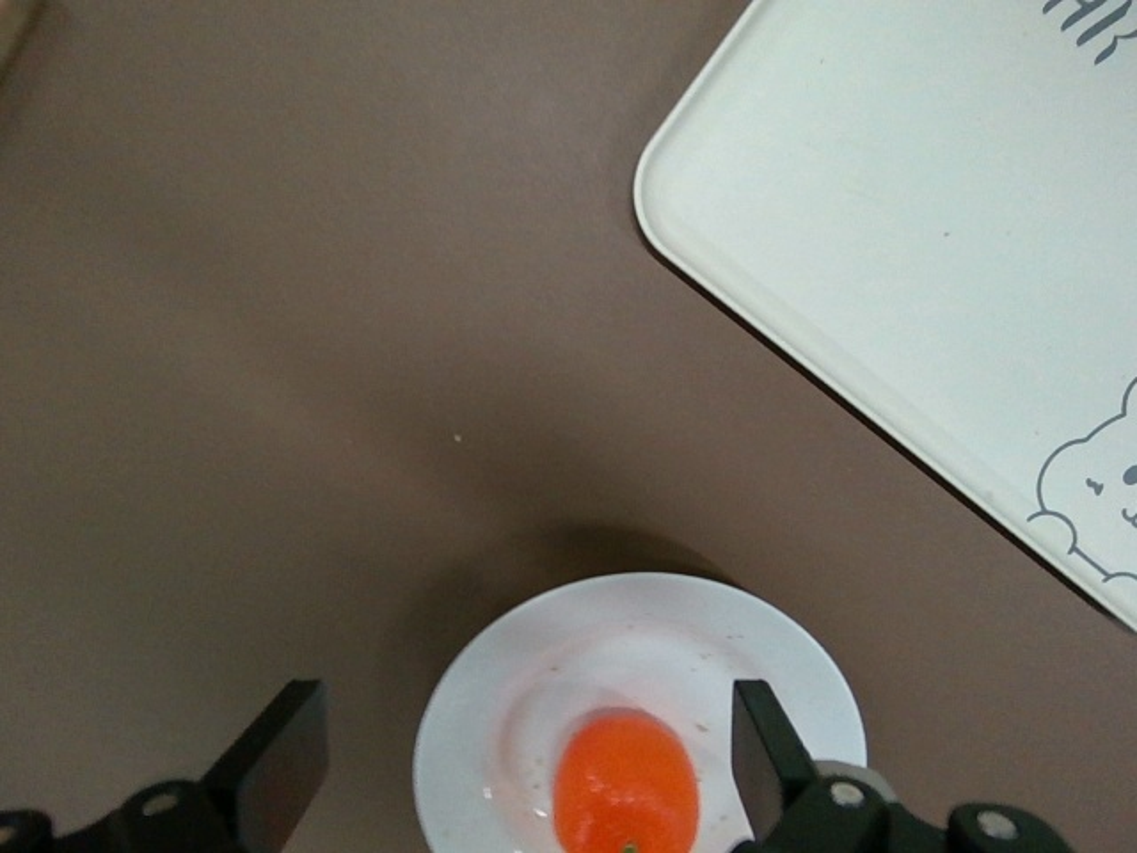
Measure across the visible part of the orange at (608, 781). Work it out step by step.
Real span ≈ 7.2 cm
Edges: (555, 781), (695, 781)
Span in the image = 695 − 555 = 140 px
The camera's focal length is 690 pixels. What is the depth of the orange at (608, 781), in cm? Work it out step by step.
Depth = focal length × real span ÷ span in the image = 690 × 7.2 ÷ 140 = 35.5 cm
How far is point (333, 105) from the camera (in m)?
0.30
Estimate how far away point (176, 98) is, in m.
0.30
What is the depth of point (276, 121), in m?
0.31
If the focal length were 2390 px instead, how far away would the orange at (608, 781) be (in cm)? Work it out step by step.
Depth = focal length × real span ÷ span in the image = 2390 × 7.2 ÷ 140 = 122.9 cm
